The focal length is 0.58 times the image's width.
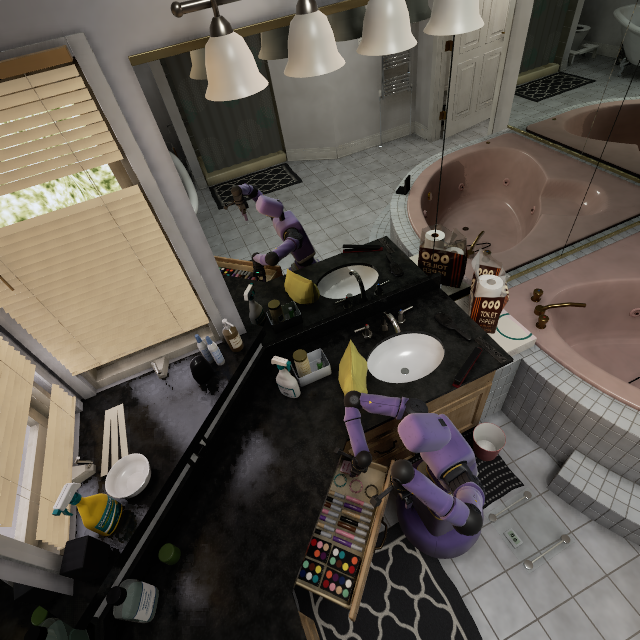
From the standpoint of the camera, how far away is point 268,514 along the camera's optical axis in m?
1.465

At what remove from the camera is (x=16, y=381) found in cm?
126.4

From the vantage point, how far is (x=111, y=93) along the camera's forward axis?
1029 mm

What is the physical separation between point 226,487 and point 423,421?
34.46 inches

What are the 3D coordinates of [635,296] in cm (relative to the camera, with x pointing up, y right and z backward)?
(14.3, 192.3, -231.7)

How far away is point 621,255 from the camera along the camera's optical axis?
2.404 m

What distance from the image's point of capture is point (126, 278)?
54.09 inches

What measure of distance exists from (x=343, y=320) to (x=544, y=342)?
3.585 ft

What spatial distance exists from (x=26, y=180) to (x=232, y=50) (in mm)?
680

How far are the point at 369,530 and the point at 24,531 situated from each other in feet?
3.866

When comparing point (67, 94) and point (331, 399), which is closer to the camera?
point (67, 94)

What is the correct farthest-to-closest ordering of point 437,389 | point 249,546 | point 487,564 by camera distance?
1. point 487,564
2. point 437,389
3. point 249,546

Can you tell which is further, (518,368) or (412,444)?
(518,368)

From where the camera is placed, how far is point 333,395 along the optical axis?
1781 millimetres

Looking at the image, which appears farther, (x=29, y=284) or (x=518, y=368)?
(x=518, y=368)

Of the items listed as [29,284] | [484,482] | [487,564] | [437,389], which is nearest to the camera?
[29,284]

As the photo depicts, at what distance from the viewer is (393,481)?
1.074 meters

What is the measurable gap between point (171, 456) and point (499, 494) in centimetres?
173.7

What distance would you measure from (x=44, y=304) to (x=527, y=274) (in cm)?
255.5

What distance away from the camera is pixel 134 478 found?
4.558ft

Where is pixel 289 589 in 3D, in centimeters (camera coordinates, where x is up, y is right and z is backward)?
(-91.7, -10.4, -129.3)

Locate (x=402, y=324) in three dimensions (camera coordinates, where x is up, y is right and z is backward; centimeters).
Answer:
(-2.4, 43.7, -201.5)

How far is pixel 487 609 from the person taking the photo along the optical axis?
1777mm
